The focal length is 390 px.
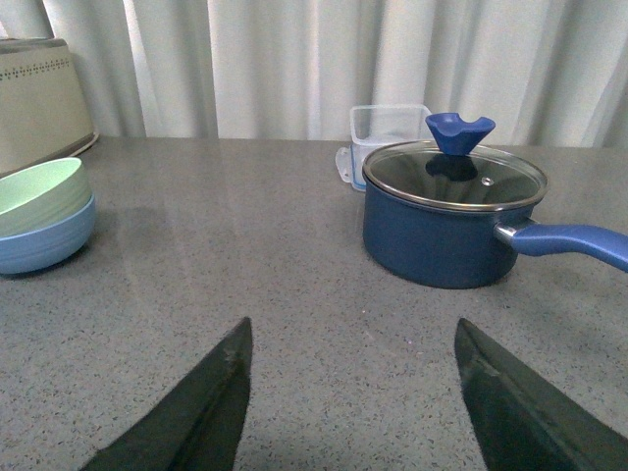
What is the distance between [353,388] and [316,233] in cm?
21.7

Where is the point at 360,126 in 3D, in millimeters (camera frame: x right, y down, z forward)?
(87, -215, 735)

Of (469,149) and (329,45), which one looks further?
(329,45)

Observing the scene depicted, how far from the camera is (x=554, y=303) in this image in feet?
1.13

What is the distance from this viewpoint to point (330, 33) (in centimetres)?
66.8

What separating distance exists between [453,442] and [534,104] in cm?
70.2

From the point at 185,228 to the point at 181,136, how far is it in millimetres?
396

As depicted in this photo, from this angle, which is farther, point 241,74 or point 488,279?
point 241,74

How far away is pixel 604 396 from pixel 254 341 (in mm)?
251

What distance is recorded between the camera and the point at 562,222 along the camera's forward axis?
48.3 cm

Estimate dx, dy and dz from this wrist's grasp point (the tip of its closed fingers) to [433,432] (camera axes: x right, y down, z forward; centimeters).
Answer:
(6.6, 9.7, 14.1)

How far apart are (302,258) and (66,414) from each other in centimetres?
23.6

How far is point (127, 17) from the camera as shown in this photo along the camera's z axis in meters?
0.67

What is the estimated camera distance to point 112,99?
2.528ft

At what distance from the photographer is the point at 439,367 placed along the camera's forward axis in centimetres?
28.5

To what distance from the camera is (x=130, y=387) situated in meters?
0.27

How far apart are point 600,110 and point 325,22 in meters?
0.52

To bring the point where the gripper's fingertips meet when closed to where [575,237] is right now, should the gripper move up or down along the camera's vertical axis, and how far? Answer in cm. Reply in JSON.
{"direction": "up", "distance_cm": 2.4}

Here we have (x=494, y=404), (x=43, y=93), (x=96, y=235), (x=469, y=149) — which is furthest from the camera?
(x=43, y=93)

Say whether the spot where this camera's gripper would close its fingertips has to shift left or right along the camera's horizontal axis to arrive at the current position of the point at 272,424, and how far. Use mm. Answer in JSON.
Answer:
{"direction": "left", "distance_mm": 35}

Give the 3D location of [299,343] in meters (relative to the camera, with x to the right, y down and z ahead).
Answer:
(-0.011, 0.081, 0.305)

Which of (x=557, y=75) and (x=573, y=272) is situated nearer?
(x=573, y=272)

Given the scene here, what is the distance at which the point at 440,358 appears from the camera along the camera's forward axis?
291 mm

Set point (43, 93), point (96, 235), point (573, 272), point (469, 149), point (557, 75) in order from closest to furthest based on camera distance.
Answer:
point (469, 149)
point (573, 272)
point (96, 235)
point (43, 93)
point (557, 75)

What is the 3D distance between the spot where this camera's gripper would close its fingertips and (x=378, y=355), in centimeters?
20.8

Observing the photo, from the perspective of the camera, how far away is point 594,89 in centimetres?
68.7

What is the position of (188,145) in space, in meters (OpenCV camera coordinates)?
(-0.238, -0.179, 0.737)
